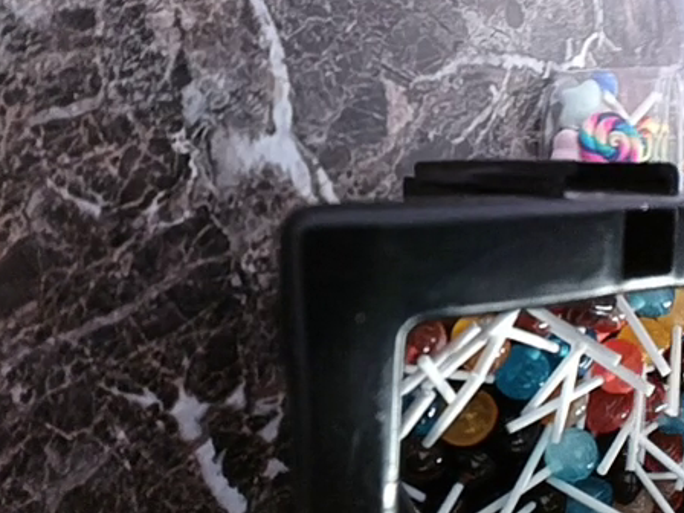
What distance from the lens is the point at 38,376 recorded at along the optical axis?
7.7 centimetres

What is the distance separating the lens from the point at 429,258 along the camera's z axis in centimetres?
4.4

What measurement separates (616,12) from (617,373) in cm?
26.0

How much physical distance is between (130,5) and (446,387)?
0.104 m

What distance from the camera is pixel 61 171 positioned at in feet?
0.253

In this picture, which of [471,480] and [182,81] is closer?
[182,81]

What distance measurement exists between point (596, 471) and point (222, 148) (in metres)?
0.134

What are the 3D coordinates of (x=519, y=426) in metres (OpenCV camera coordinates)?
(0.045, 0.044, 0.124)

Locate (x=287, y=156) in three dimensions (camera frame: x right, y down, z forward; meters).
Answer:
(-0.012, -0.021, 0.111)

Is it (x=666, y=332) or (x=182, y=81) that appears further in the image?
(x=666, y=332)

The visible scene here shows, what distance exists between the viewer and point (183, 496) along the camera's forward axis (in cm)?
10.0

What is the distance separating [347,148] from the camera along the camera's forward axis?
0.403ft

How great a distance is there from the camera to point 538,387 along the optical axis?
123mm

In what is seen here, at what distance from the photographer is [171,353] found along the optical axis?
0.096 metres

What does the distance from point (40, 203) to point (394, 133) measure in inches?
3.54

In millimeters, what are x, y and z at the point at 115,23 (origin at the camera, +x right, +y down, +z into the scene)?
(-40, -40, 80)

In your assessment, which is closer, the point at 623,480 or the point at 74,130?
the point at 74,130

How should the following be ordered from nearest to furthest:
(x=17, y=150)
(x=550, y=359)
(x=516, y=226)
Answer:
(x=516, y=226) → (x=17, y=150) → (x=550, y=359)

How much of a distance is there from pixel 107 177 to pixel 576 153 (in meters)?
0.170

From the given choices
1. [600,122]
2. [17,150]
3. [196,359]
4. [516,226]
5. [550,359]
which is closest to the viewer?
[516,226]

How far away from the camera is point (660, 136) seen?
0.187m

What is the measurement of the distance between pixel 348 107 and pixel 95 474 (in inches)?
3.84

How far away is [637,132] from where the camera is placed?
0.179 metres
